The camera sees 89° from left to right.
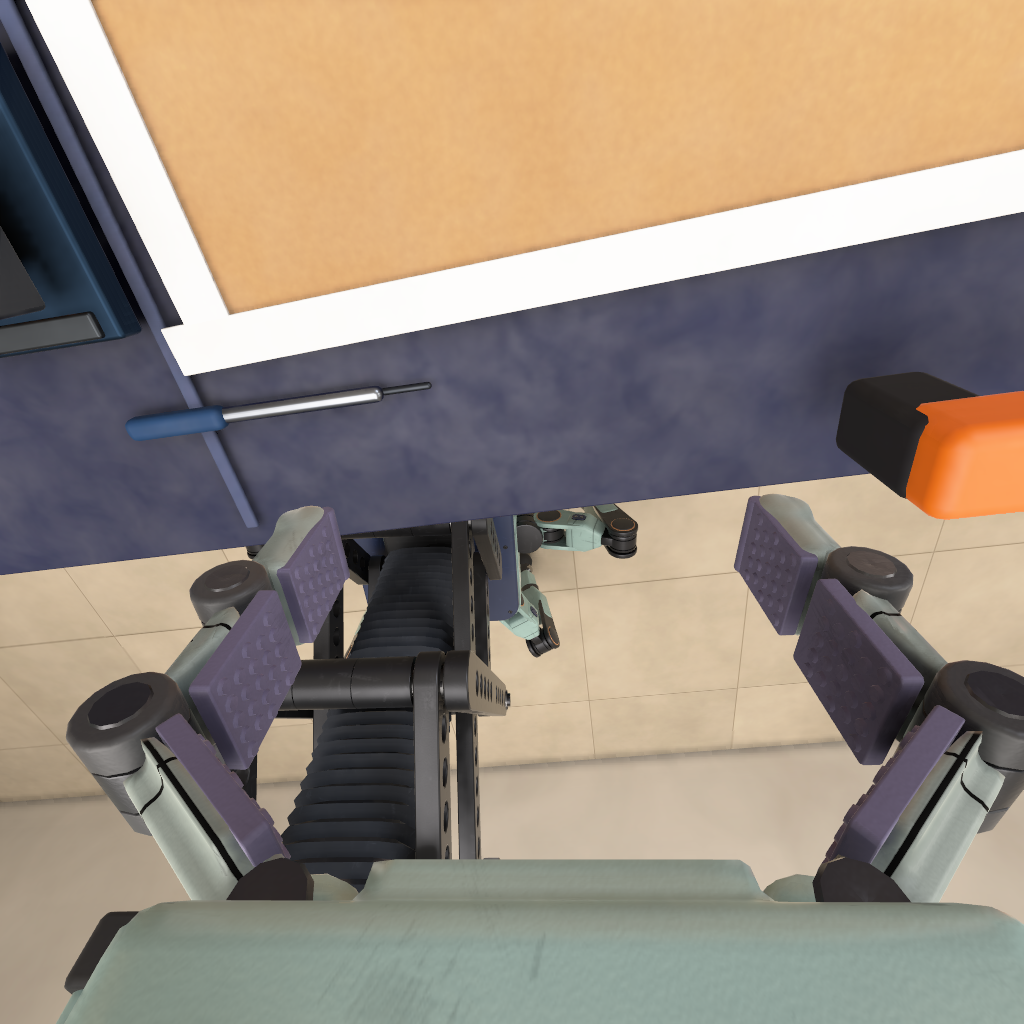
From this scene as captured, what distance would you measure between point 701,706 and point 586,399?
154.5cm

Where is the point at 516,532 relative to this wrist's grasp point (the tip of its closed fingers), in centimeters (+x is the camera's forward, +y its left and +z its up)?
(82.9, -0.1, -3.2)

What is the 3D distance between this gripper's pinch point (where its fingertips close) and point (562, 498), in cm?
25.3

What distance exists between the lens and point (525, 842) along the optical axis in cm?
157.3

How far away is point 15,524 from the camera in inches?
16.18

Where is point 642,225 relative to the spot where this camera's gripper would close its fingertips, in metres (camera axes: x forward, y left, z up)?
(0.150, -0.066, 0.166)

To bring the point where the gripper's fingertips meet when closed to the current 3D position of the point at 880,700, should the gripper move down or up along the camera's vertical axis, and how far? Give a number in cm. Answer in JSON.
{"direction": "down", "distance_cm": 2.5}

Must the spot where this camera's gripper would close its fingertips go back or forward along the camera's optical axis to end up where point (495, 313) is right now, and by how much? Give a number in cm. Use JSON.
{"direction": "forward", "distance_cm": 17.3}

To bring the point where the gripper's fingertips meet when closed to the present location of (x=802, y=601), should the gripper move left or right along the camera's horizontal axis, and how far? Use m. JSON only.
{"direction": "right", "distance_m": 0.056}

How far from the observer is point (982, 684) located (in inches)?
3.03

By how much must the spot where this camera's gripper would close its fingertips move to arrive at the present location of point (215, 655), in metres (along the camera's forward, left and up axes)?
(-0.049, 0.059, -0.019)

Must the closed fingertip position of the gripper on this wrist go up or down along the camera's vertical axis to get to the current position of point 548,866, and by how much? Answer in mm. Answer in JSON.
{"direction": "down", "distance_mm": 29}

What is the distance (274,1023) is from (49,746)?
8.140ft

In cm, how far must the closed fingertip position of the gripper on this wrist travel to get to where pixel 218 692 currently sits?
8.1

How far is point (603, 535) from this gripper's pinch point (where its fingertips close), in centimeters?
83.7

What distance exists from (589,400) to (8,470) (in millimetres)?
431

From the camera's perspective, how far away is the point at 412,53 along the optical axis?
254 mm

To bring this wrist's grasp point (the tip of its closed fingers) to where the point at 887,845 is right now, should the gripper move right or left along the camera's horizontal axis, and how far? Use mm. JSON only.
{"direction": "right", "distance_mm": 38}

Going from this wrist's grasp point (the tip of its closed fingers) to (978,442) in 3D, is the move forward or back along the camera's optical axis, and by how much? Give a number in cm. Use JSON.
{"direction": "forward", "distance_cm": 8.2}

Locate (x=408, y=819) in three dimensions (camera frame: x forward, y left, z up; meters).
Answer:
(0.510, 0.102, -0.303)
